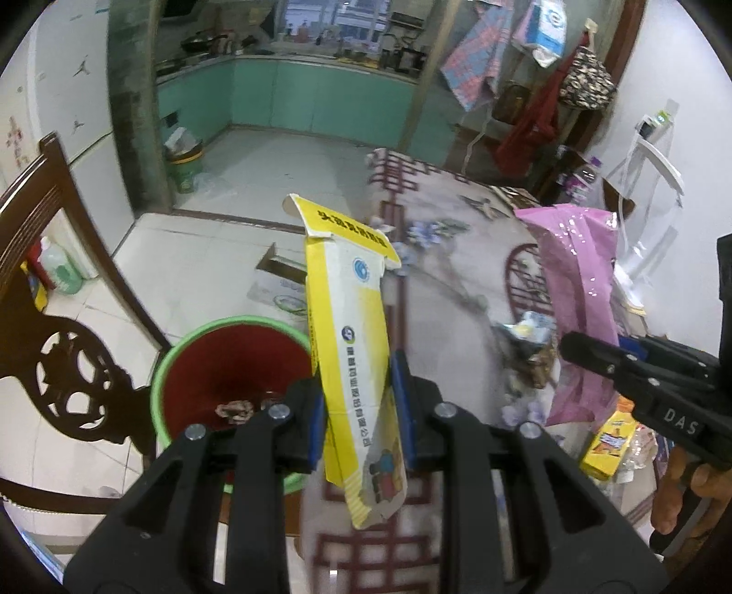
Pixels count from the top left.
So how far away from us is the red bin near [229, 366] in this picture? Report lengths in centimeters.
roughly 41.7 centimeters

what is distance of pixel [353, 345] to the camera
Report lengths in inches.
roughly 4.0 inches

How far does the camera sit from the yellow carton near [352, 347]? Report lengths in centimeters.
roughly 10.1 centimeters

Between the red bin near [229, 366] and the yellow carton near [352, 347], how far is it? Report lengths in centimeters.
roughly 40.1 centimeters

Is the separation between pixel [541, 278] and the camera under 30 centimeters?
nope

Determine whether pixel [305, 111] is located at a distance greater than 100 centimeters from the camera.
yep

